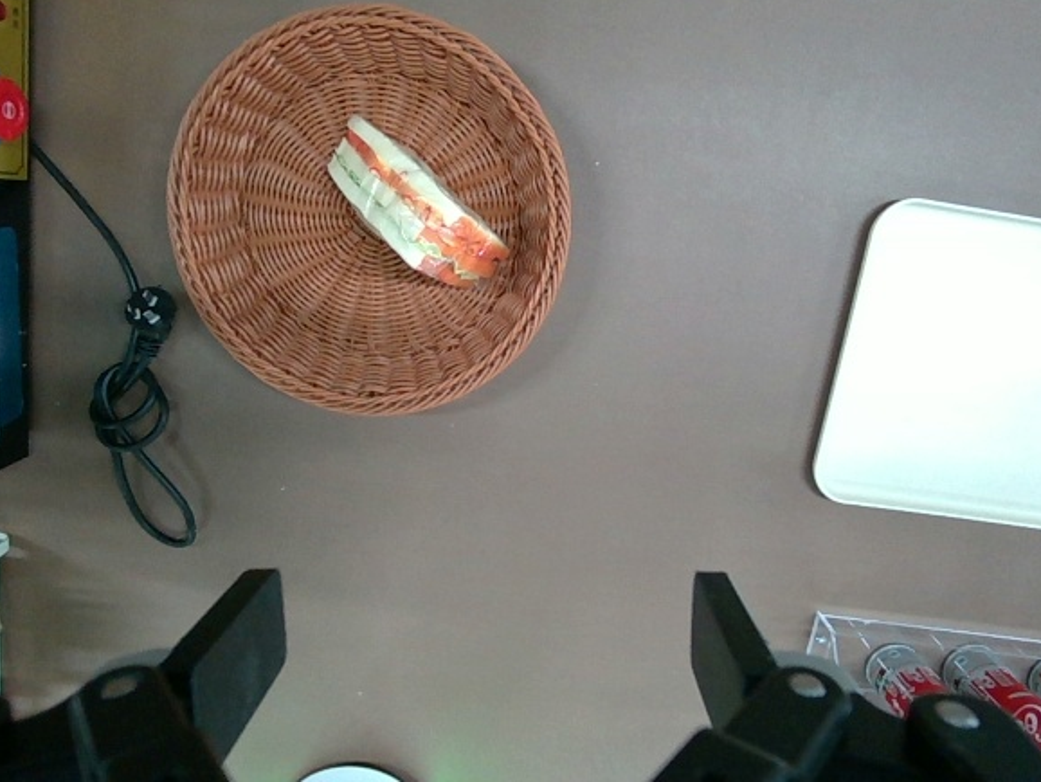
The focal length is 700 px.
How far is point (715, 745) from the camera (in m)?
0.085
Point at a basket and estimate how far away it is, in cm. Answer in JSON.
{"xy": [254, 303], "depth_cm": 54.5}
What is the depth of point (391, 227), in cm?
45.2
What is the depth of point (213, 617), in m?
0.125
